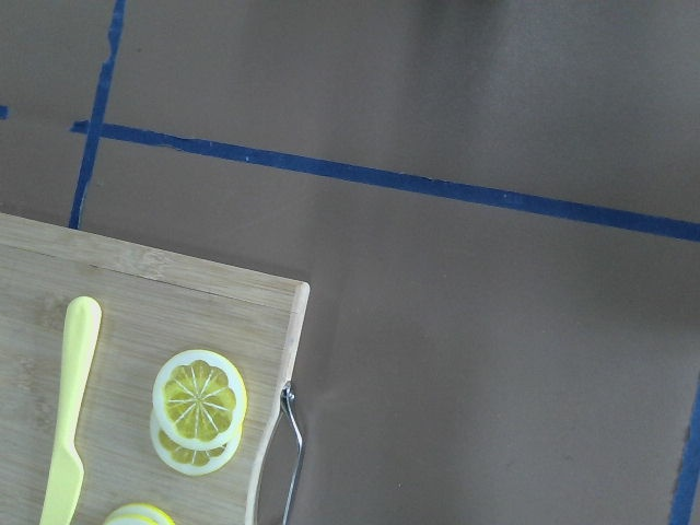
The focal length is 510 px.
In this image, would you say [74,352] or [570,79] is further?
[74,352]

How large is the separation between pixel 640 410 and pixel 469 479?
103 millimetres

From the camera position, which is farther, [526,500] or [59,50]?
[59,50]

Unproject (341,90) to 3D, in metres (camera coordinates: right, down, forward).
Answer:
(-0.006, -0.107, 0.317)

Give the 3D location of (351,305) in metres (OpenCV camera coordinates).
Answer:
(0.000, 0.028, 0.312)

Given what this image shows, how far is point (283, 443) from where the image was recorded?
313mm

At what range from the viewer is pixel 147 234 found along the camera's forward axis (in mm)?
338

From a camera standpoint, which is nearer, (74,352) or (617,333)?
(617,333)

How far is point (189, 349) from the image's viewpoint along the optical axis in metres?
0.311

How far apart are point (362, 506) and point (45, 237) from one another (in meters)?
0.267

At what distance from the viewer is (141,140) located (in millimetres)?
341

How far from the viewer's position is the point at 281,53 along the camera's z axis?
1.065ft

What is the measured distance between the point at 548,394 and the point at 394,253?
0.395 feet

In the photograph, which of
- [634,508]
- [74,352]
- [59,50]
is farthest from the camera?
[59,50]

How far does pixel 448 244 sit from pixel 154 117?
0.212m

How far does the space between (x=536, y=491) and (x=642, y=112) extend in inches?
8.84

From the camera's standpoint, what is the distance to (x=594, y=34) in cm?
29.1

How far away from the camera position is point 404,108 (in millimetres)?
310

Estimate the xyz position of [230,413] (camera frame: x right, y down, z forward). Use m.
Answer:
(-0.071, 0.090, 0.298)

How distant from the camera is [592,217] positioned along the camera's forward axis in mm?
289

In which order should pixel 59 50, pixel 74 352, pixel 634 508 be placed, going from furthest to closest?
pixel 59 50
pixel 74 352
pixel 634 508

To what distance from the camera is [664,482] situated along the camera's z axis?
278 millimetres

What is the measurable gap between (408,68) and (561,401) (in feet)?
0.712
